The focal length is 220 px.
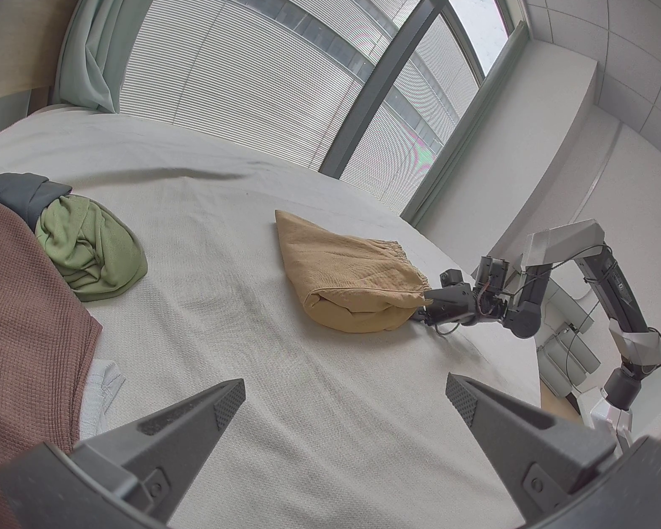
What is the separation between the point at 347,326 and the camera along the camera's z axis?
25.6cm

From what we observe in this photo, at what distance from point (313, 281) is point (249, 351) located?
101mm

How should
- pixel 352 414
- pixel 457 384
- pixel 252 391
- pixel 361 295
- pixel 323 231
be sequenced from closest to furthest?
1. pixel 457 384
2. pixel 252 391
3. pixel 352 414
4. pixel 361 295
5. pixel 323 231

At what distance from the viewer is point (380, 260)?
32.8 cm

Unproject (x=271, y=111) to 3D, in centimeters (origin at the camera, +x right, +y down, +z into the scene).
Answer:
(-31.7, -80.7, 100.5)

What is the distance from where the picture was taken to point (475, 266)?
1746 millimetres

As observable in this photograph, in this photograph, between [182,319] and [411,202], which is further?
[411,202]

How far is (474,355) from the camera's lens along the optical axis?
358mm

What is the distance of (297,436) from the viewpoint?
14.0 cm

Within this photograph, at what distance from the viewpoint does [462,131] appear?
5.197 feet

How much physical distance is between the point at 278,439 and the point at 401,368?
180 millimetres

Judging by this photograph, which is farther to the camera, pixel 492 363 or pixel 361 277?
pixel 492 363

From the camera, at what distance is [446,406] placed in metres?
0.23

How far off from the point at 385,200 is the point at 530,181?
1.31 m

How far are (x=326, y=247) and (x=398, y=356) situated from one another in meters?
0.18

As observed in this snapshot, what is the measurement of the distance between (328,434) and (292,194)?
58.2cm

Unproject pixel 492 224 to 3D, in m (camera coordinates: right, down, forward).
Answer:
(1.425, -0.367, 1.623)

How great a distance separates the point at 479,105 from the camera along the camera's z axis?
4.741 feet

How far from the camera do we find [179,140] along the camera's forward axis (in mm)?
573

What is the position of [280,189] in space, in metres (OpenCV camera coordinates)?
(-0.143, -0.213, 0.597)

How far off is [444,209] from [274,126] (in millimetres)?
1640

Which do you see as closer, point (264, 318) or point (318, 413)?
point (318, 413)

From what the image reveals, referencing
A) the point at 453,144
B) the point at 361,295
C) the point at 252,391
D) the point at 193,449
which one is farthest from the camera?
the point at 453,144
